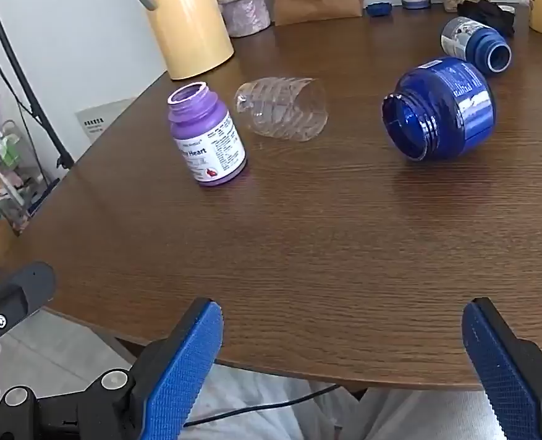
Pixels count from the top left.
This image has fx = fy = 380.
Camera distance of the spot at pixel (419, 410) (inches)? 11.7 inches
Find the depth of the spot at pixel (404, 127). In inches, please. 11.9 inches
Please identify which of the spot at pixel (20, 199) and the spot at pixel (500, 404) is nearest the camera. the spot at pixel (500, 404)
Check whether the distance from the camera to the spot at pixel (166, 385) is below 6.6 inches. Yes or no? yes
